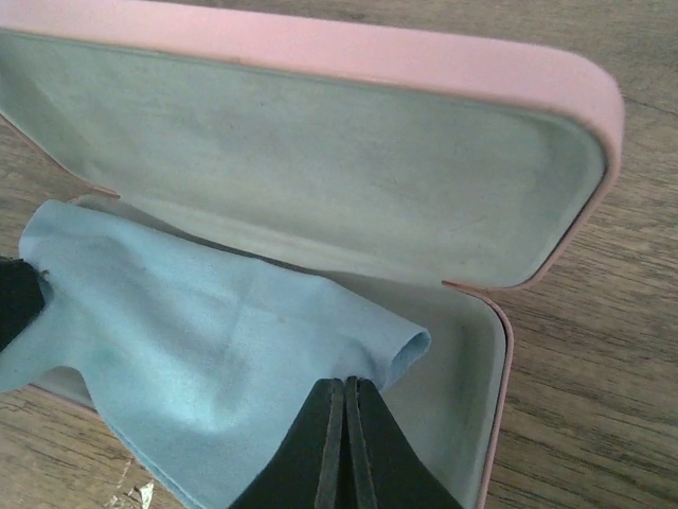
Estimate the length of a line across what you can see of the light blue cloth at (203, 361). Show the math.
True size: about 6.8 cm
Edges: (167, 485), (235, 255)
Size in the image = sqrt((235 - 167)^2 + (485 - 255)^2) = 240 px
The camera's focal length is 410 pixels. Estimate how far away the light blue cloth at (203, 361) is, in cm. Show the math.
Depth = focal length * true size / size in the image = 410 * 6.8 / 240 = 11.6 cm
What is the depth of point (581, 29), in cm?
16.4
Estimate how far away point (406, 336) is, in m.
0.10
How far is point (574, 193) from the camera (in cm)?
7.4
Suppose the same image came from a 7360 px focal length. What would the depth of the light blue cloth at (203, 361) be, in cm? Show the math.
Depth = focal length * true size / size in the image = 7360 * 6.8 / 240 = 208.5 cm
